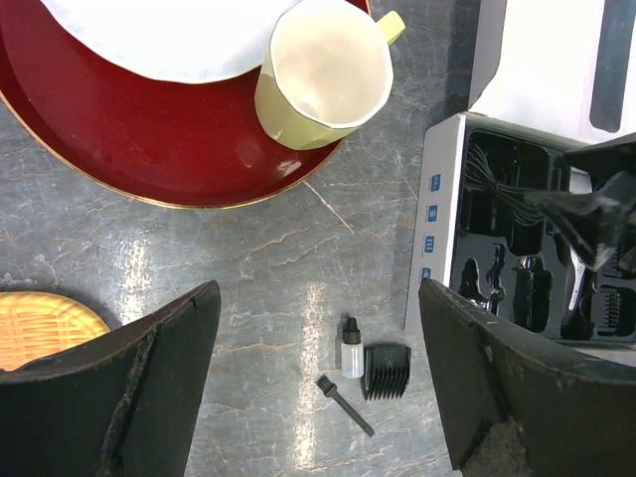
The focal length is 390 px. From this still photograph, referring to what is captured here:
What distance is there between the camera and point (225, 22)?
0.305 metres

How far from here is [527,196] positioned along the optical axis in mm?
325

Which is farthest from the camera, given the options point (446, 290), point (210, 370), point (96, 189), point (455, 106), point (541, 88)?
point (455, 106)

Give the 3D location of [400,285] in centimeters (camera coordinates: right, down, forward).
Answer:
(7.7, 4.6, 39.0)

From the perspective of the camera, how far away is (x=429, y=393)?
1.315 feet

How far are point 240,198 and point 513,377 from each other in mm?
277

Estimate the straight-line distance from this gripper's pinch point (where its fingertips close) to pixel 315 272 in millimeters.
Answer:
214

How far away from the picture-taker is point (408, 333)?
0.390 metres

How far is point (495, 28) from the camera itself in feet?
0.990

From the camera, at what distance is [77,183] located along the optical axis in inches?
11.93

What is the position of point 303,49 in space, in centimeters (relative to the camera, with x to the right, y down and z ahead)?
(-1.4, -13.2, 26.9)

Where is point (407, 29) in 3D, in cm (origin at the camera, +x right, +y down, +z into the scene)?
(8.5, -21.3, 39.1)

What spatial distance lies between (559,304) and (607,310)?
7.0cm

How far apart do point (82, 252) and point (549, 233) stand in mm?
422

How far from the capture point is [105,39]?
0.886 ft

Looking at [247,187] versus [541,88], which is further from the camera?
[541,88]

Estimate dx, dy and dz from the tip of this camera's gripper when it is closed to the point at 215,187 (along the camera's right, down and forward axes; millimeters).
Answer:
(-90, -63, 180)

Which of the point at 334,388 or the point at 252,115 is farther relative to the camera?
the point at 334,388

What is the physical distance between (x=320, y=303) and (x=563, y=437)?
0.307m

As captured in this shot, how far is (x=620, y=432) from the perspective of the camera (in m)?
0.053

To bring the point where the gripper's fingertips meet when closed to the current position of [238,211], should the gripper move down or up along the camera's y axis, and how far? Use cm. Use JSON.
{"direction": "up", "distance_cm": 4.4}

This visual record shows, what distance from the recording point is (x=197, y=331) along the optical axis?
121mm

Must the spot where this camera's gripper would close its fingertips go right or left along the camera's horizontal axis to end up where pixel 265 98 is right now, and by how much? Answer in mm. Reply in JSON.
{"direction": "left", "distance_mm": 38}

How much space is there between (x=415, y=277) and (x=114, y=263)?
26.7 centimetres

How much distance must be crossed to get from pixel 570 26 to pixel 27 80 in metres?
0.477

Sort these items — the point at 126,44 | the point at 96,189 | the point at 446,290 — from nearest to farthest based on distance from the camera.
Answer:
1. the point at 446,290
2. the point at 126,44
3. the point at 96,189

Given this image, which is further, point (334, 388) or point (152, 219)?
point (334, 388)
